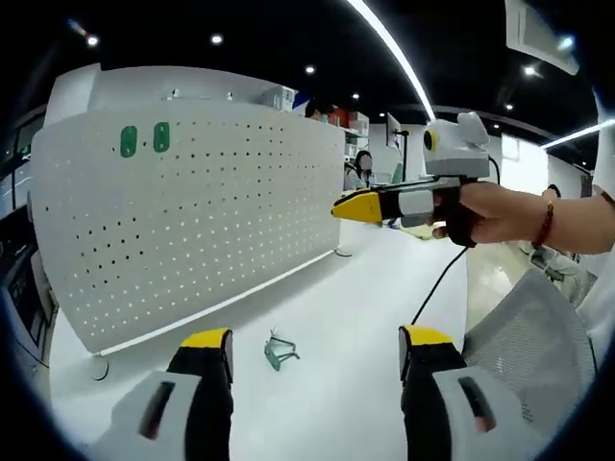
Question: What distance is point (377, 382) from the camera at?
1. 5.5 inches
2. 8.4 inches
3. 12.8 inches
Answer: 2. 8.4 inches

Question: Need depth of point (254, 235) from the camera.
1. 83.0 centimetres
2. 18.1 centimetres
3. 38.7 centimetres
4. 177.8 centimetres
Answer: 3. 38.7 centimetres

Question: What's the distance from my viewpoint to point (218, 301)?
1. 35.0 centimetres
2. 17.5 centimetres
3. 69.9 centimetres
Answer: 1. 35.0 centimetres

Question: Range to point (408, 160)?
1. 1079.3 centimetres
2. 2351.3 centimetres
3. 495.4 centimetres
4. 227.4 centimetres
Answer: 3. 495.4 centimetres

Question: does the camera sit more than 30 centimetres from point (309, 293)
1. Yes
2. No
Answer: 1. Yes

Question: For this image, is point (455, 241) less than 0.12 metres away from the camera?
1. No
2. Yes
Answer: 1. No

